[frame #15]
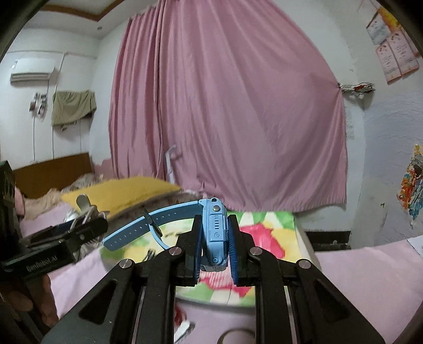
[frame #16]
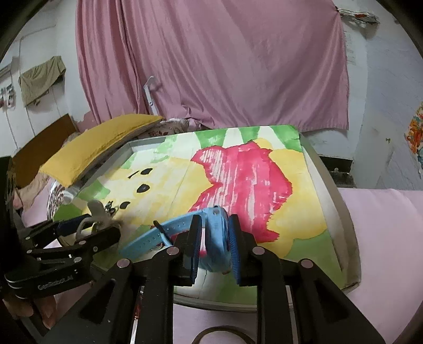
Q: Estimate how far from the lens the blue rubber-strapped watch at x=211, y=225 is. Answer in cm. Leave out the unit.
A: 11.5
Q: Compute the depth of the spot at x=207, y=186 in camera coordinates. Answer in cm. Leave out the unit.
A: 21.7
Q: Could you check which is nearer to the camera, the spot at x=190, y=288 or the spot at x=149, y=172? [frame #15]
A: spot at x=190, y=288
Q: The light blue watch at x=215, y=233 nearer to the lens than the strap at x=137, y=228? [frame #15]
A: yes
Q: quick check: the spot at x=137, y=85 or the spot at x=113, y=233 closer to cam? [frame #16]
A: spot at x=113, y=233
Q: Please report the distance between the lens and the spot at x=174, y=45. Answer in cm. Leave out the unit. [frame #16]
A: 86.4
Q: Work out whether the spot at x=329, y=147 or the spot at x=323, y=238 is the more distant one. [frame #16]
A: spot at x=329, y=147
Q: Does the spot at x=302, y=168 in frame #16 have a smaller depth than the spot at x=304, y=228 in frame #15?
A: yes
